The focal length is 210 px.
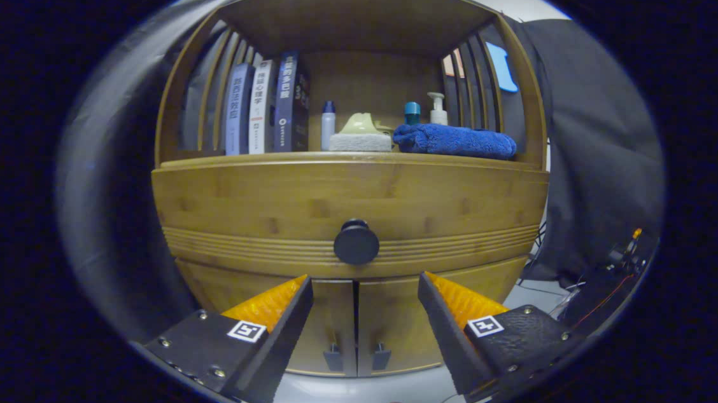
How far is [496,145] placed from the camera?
0.829 feet

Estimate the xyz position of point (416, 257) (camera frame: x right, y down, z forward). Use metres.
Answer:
(0.061, 0.068, 0.209)

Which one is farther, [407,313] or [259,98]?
[259,98]

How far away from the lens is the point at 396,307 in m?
0.216

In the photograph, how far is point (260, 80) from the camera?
32.9cm

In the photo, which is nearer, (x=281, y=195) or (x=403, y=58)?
(x=281, y=195)

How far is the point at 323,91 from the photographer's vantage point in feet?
1.598

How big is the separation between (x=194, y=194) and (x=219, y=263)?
0.316ft

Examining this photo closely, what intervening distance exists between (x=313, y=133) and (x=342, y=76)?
0.208 metres

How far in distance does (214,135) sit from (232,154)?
6.3 centimetres

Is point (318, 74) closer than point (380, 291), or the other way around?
point (380, 291)

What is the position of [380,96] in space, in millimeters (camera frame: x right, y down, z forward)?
(56, -330, 501)

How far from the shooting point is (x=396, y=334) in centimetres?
23.1

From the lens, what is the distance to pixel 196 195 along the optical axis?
179 millimetres

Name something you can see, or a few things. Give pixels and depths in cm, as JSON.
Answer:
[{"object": "folded towel", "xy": [456, 140], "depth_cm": 25.3}, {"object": "countertop", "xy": [220, 161], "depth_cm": 18.1}, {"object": "wooden cabinet", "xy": [272, 198], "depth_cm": 18.6}, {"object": "drawer", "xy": [240, 245], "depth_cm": 19.4}]

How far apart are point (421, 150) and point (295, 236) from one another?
8.10 inches

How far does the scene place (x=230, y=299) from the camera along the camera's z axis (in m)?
0.212

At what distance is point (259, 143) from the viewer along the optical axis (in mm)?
370
